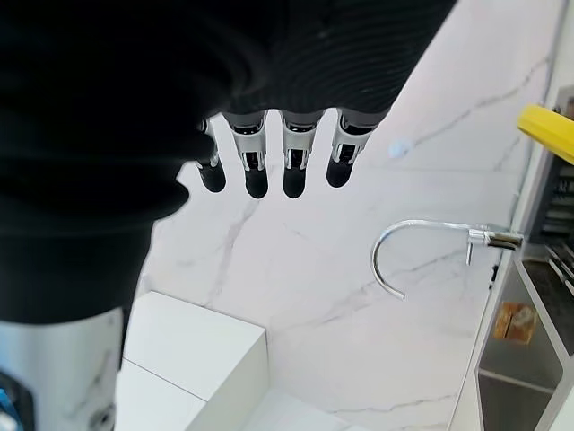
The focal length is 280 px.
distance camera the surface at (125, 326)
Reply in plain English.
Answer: The camera sees the surface at (125, 326) at a depth of 6.3 cm.
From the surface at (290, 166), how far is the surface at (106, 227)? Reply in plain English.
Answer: In the real scene, the surface at (290, 166) and the surface at (106, 227) are separated by 14.1 cm, point to point.
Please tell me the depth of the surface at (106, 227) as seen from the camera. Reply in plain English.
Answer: The surface at (106, 227) is at a depth of 4.7 cm.
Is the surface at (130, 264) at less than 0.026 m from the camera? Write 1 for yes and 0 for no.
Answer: 0
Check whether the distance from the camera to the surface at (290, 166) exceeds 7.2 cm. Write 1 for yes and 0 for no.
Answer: 1
